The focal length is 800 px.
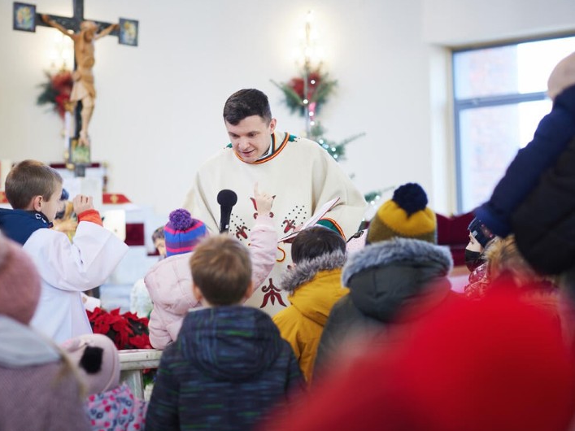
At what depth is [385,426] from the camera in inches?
43.6

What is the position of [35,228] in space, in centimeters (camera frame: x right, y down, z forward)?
(-101, 5, 315)

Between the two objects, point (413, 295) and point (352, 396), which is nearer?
point (352, 396)

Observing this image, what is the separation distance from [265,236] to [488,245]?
876mm

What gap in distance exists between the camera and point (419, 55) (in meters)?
10.2

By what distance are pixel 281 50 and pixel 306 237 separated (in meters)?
8.23

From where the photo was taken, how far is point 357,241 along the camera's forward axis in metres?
3.76

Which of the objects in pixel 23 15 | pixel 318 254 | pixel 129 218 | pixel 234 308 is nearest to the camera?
pixel 234 308

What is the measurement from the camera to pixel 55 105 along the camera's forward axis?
36.3ft

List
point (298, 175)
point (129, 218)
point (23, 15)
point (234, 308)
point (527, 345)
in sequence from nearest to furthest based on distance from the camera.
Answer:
1. point (527, 345)
2. point (234, 308)
3. point (298, 175)
4. point (23, 15)
5. point (129, 218)

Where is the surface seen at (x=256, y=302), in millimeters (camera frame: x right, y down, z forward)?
(-146, 410, 3768)

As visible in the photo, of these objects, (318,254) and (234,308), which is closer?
(234,308)

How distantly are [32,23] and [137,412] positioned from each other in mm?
6515

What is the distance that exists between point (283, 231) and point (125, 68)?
786 cm

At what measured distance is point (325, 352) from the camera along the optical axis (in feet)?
7.62

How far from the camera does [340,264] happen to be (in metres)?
2.82

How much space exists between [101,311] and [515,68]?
7497mm

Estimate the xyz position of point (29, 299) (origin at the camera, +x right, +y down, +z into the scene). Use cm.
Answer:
(-63, 21, 194)

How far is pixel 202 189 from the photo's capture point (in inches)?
156

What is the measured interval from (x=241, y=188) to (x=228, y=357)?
1861 mm

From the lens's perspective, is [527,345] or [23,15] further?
[23,15]

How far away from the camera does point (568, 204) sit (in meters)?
1.97

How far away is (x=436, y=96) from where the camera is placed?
33.9 feet
